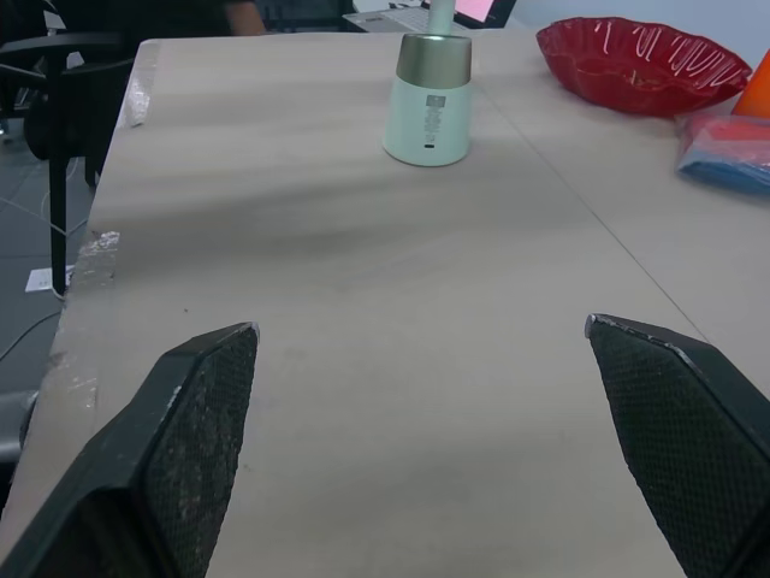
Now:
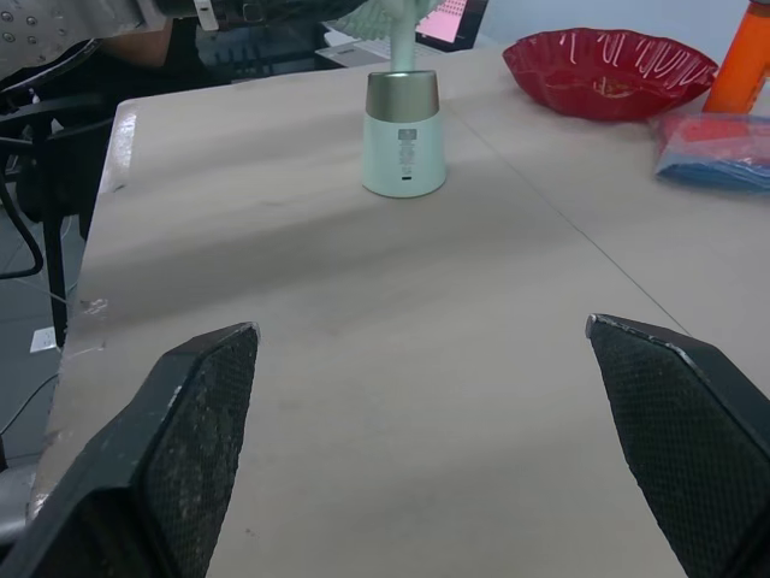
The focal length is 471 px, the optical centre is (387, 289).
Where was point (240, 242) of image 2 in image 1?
[256, 192]
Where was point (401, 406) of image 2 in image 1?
[407, 366]
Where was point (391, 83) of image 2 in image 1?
[426, 46]
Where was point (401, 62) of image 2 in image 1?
[438, 25]
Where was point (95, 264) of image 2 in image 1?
[108, 198]
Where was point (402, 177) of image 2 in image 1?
[425, 145]
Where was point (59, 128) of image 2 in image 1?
[77, 63]
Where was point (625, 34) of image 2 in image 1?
[661, 28]
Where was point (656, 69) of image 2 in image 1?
[688, 67]
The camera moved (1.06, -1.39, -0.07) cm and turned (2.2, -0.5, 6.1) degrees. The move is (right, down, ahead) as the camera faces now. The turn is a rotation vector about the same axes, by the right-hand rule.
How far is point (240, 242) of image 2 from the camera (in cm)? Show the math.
Match in image 1: (256, 192)
Lens distortion: small
With the camera's turn undone = (256, 192) rotated by (-2.2, 0.5, -6.1) degrees = (253, 225)
Parallax in y = 225 - 242 = -17 px
Pixels from centre = 225 - 289 = -64 px
Depth = (focal length * move down - pixels from centre * move ahead) / parallax = (471 * (-1.39) - (-64) * (-0.07)) / (-17) = (-654.69 - 4.48) / (-17) = -659.17 / (-17) = 38.8 cm
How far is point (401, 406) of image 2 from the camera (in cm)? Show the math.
Match in image 1: (407, 366)
Lens distortion: small
With the camera's turn undone = (407, 366) rotated by (-2.2, 0.5, -6.1) degrees = (420, 382)
Parallax in y = 382 - 406 = -24 px
Pixels from centre = 382 - 289 = 93 px
Depth = (focal length * move down - pixels from centre * move ahead) / parallax = (471 * (-1.39) - 93 * (-0.07)) / (-24) = (-654.69 - (-6.51)) / (-24) = -648.18 / (-24) = 27.0 cm
